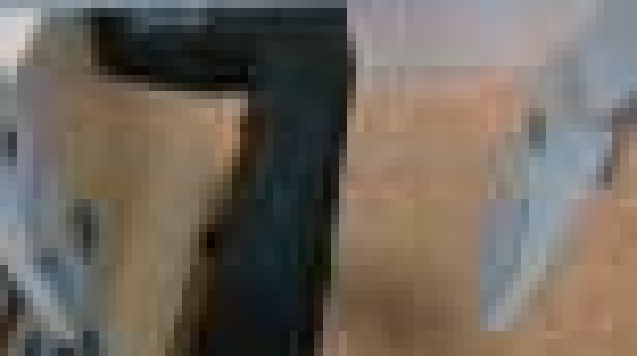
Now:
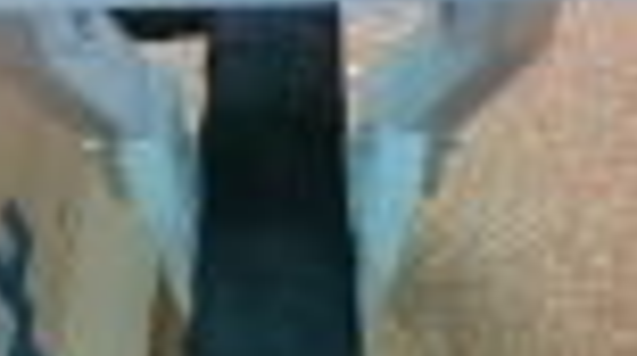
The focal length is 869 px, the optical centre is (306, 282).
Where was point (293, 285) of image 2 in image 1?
[274, 299]
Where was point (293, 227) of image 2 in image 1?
[282, 258]
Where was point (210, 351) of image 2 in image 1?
[209, 336]
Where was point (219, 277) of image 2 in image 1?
[224, 285]
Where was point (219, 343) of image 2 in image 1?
[216, 331]
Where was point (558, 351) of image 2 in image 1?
out of view
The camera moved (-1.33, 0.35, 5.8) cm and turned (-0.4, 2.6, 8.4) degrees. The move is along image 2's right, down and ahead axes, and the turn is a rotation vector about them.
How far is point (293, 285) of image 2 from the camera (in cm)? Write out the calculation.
Same point in image 1: (274, 299)
Lens distortion: small
Without the rotation = (274, 299) rotated by (0.4, -2.6, -8.4) degrees = (237, 300)
Disparity in x = 237 - 293 = -56 px
Pixels from centre = 237 - 306 = -69 px
Depth = (focal length * move right - pixels from centre * move ahead) / disparity = (869 * (-1.33) - (-69) * 5.8) / (-56) = (-1155.77 - (-400.2)) / (-56) = -755.57 / (-56) = 13.5 cm
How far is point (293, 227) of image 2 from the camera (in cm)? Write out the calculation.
Same point in image 1: (282, 258)
Lens distortion: small
Without the rotation = (282, 258) rotated by (0.4, -2.6, -8.4) degrees = (239, 259)
Disparity in x = 239 - 293 = -54 px
Pixels from centre = 239 - 306 = -67 px
Depth = (focal length * move right - pixels from centre * move ahead) / disparity = (869 * (-1.33) - (-67) * 5.8) / (-54) = (-1155.77 - (-388.6)) / (-54) = -767.17 / (-54) = 14.2 cm
